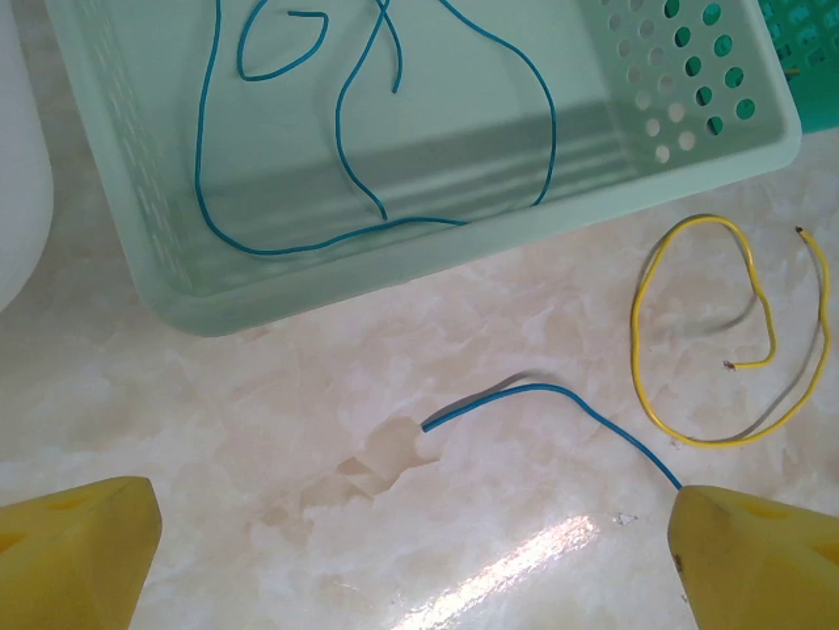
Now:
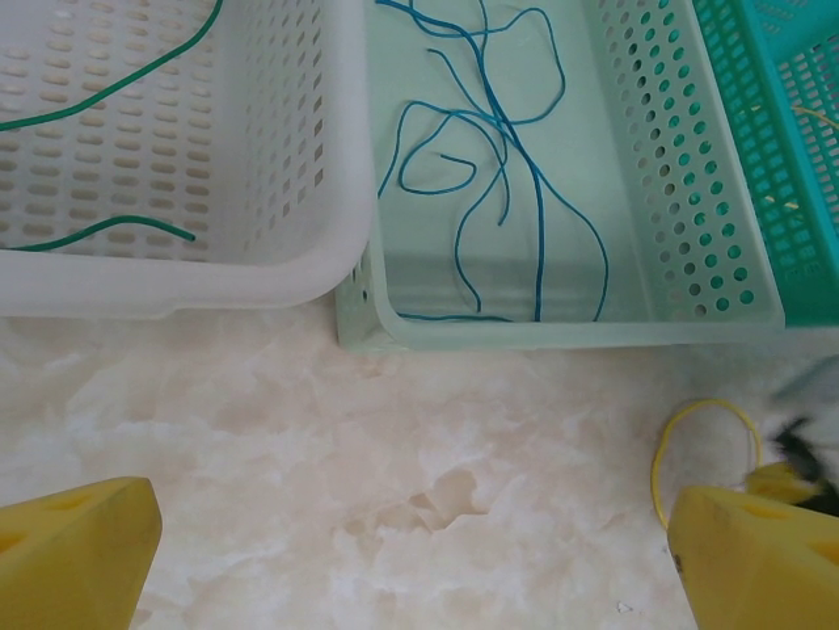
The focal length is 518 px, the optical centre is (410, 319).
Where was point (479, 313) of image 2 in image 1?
[386, 220]
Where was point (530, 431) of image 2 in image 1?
[480, 349]
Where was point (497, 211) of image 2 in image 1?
[388, 73]
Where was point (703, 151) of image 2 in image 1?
out of view
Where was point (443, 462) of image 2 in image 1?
[372, 415]
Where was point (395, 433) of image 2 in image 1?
[302, 398]
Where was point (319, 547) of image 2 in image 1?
[236, 549]
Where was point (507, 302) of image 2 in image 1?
[427, 195]
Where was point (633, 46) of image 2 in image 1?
out of view
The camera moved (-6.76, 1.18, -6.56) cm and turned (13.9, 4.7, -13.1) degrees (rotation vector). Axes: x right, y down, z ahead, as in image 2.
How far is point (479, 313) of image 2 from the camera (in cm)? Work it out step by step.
Match in image 1: (386, 220)
Lens distortion: small
Corrected for the turn = (386, 220) rotated by (-13.9, -4.7, 13.1) degrees = (353, 338)
Parallax in x = 353 − 479 = -126 px
Pixels from centre = 353 − 410 = -57 px
Depth = (focal length × move right − pixels from centre × move ahead) ÷ parallax = (518 × (-6.76) − (-57) × (-6.56)) ÷ (-126) = (-3501.68 − 373.92) ÷ (-126) = -3875.6 ÷ (-126) = 30.8 cm
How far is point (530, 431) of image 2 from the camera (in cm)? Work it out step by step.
Match in image 1: (480, 349)
Lens distortion: small
Corrected for the turn = (480, 349) rotated by (-13.9, -4.7, 13.1) degrees = (416, 489)
Parallax in x = 416 − 530 = -114 px
Pixels from centre = 416 − 410 = 6 px
Depth = (focal length × move right − pixels from centre × move ahead) ÷ parallax = (518 × (-6.76) − 6 × (-6.56)) ÷ (-114) = (-3501.68 − (-39.36)) ÷ (-114) = -3462.32 ÷ (-114) = 30.4 cm
